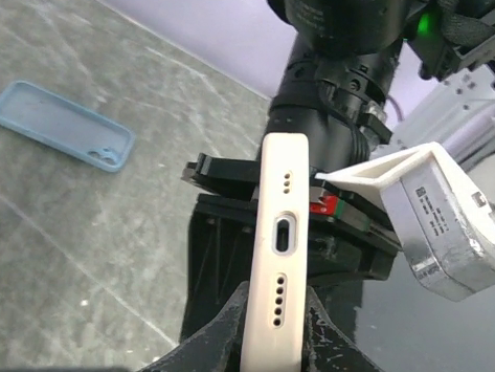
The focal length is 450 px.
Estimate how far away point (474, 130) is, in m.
0.854
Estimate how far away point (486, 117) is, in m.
0.837
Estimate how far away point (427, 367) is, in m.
0.683
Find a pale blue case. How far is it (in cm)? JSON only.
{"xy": [30, 110], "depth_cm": 54.4}
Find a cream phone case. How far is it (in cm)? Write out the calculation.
Location: (276, 293)
Endpoints: (248, 299), (305, 303)
Apparent span = √((305 − 248)² + (303 − 299)²) = 57 px
Physical span ≈ 1.1 cm
Depth = focal length × physical span ÷ apparent span = 450 × 1.1 ÷ 57 = 8.7 cm
